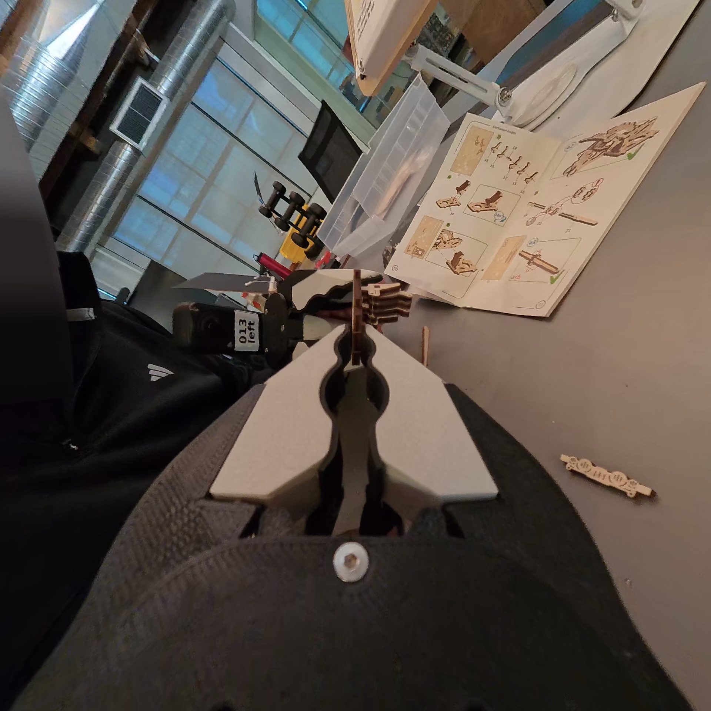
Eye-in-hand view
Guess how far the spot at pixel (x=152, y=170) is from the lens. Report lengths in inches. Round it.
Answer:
168 inches.
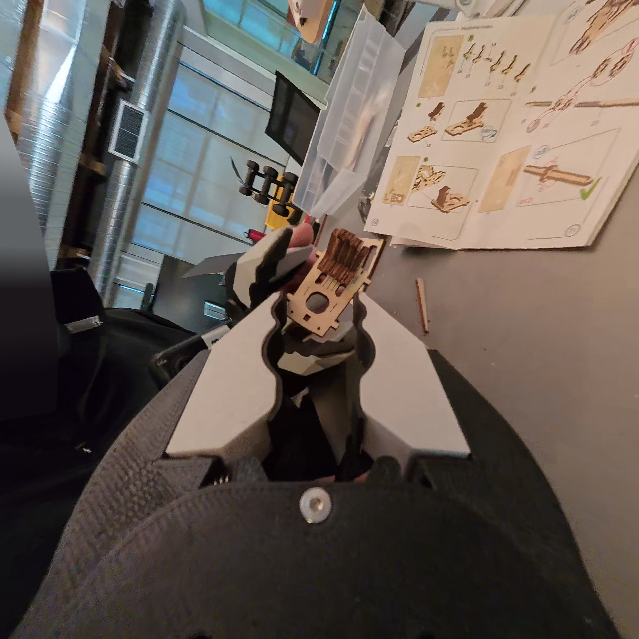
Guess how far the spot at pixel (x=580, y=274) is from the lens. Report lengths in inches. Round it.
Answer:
5 inches.
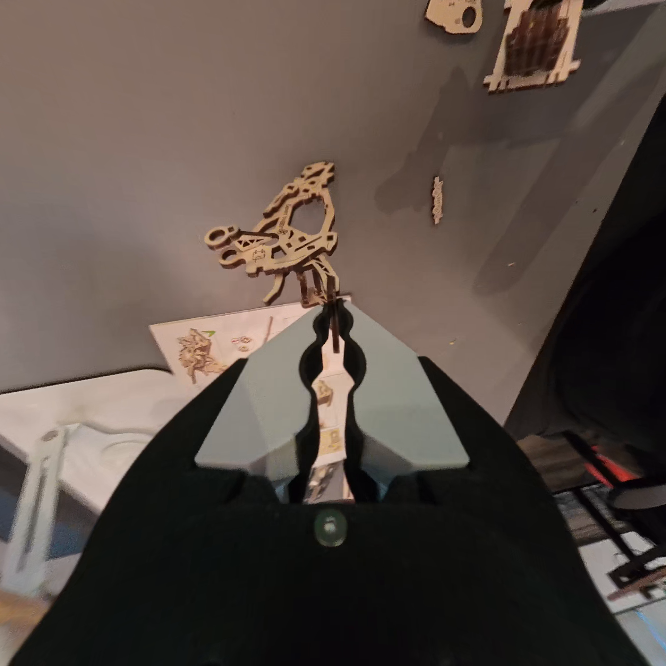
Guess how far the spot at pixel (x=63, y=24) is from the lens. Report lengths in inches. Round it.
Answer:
5 inches.
